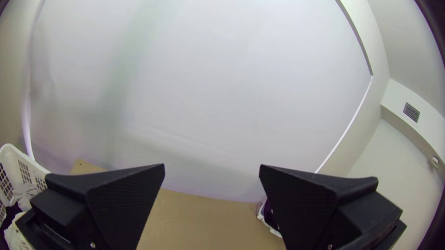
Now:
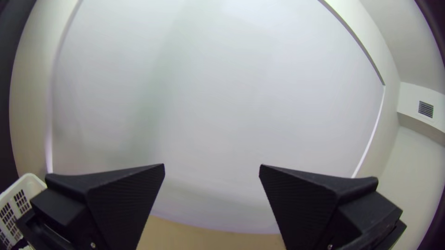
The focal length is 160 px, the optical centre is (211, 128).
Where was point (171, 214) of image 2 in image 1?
hidden
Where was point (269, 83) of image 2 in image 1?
[251, 46]
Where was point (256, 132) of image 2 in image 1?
[233, 95]
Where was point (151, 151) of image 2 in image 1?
[124, 110]
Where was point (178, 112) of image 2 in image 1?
[153, 69]
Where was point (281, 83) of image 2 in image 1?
[264, 48]
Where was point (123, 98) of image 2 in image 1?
[97, 56]
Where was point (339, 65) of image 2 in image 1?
[328, 42]
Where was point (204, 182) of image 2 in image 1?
[177, 144]
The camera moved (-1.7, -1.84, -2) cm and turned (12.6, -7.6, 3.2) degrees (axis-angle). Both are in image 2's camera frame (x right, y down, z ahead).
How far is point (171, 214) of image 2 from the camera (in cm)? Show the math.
Match in image 1: hidden, so can't triangulate
Depth ≈ 68.2 cm
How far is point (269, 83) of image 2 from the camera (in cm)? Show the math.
Match in image 1: (251, 46)
Lens distortion: too large to triangulate
Depth ≈ 56.2 cm
